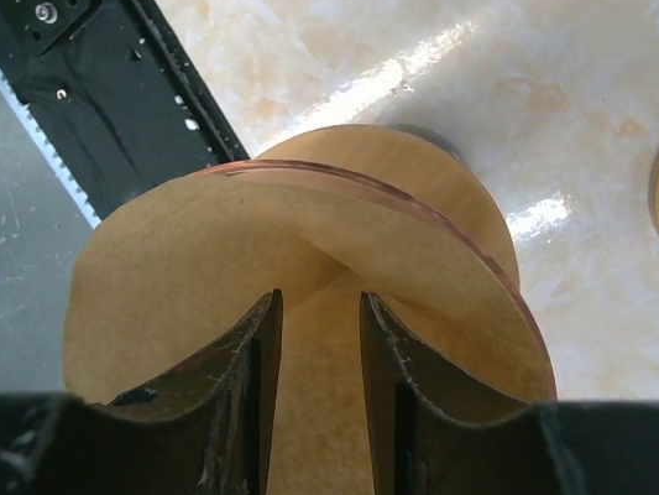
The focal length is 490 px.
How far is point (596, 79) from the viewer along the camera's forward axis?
0.26m

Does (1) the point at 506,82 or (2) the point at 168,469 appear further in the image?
(1) the point at 506,82

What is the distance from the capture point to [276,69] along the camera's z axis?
0.997 feet

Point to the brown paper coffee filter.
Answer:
[184, 281]

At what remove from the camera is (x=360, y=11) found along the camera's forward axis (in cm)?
27.8

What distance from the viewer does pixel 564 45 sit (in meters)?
0.26

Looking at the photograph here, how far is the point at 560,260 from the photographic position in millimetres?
297

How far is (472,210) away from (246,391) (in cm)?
10.5

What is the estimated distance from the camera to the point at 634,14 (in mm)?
243

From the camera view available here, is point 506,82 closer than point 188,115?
Yes

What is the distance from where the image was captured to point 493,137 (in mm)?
283

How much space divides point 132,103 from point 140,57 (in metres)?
0.03

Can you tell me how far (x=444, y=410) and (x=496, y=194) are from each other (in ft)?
0.82

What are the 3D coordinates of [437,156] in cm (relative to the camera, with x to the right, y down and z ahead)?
(3.7, -3.1, 16.4)

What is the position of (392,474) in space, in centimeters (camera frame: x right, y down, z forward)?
(1.1, 3.8, 8.1)

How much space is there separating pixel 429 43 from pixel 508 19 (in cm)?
4.4

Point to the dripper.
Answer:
(493, 250)

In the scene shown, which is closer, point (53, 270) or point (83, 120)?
point (83, 120)

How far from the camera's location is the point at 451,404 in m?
0.07
